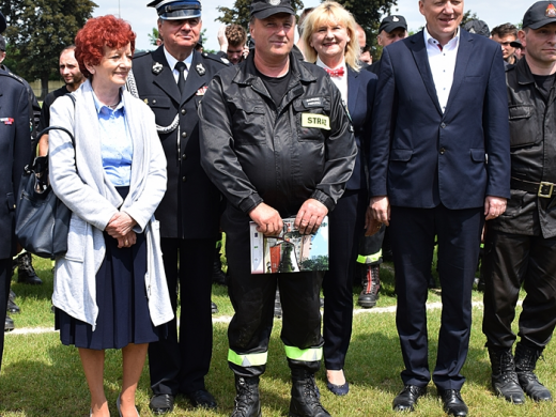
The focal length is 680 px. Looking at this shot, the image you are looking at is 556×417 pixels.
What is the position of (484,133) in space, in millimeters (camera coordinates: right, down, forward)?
(1298, -474, 4313)

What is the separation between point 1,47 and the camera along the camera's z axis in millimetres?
6150

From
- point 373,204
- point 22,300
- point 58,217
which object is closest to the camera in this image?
point 58,217

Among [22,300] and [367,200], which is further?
[22,300]

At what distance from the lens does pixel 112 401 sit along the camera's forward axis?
4.58 metres

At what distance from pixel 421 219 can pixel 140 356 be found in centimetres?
198

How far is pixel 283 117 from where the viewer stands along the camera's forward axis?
387cm

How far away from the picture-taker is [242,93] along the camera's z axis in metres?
3.86

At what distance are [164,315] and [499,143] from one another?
91.0 inches

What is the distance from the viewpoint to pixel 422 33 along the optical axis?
4365 mm

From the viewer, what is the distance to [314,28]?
462 cm

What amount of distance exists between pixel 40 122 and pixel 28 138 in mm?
2388

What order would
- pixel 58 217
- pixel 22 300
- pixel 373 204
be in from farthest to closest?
pixel 22 300, pixel 373 204, pixel 58 217

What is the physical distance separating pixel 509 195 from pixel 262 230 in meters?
1.63

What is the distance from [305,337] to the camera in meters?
4.15

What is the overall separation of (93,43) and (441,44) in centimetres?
214

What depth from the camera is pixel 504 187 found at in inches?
168

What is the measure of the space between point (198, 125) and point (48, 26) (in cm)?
5554

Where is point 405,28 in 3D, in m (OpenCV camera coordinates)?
(1.70, -2.41, 9.12)

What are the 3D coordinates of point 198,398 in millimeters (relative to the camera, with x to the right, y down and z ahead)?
(-535, 1274, 4515)

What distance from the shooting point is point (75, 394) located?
4.66m

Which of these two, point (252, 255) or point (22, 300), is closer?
point (252, 255)

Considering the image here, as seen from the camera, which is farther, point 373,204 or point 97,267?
point 373,204
